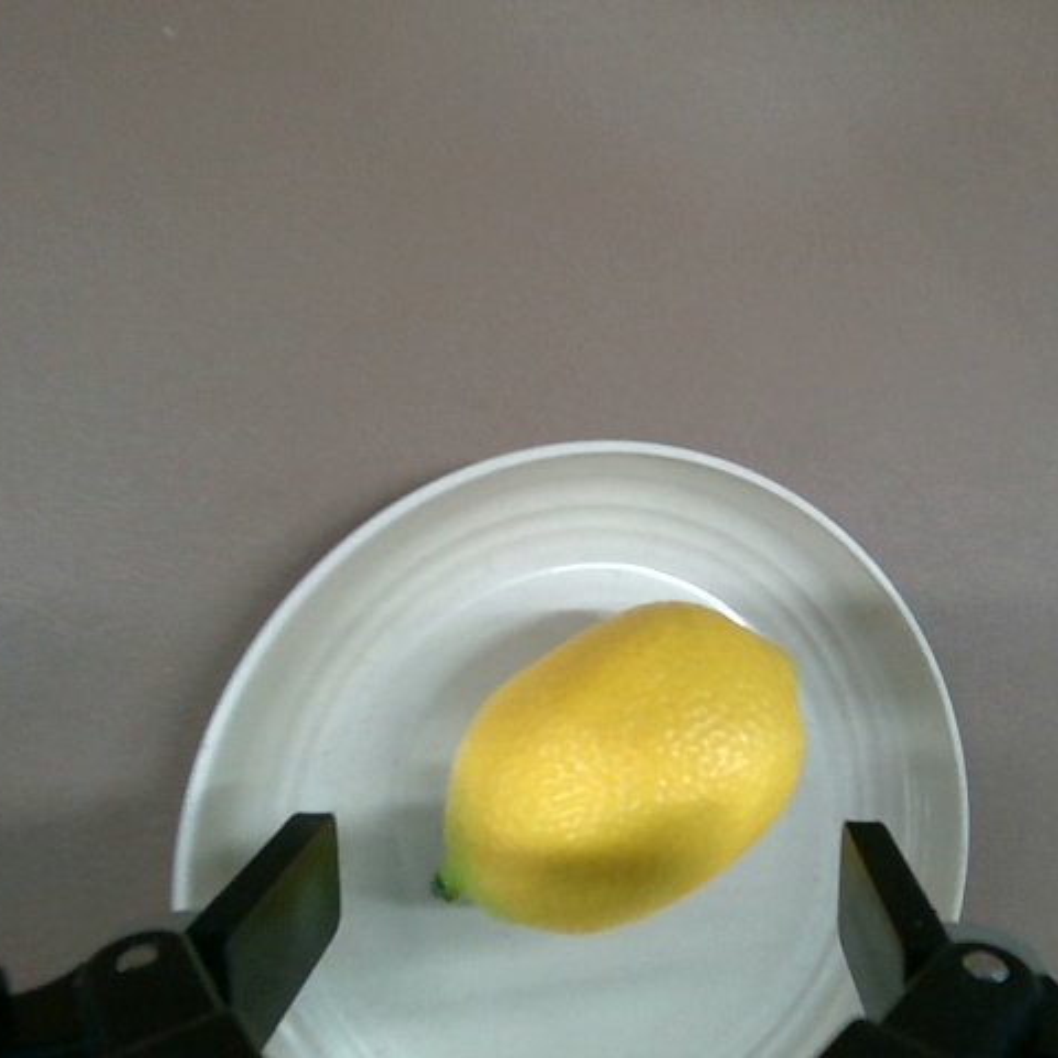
Which direction, right or left, would a robot push the dimpled lemon to get it to the ridged cream plate at (351, 699)?

left

Is the width of the dimpled lemon shorter than 0.042 m?

no

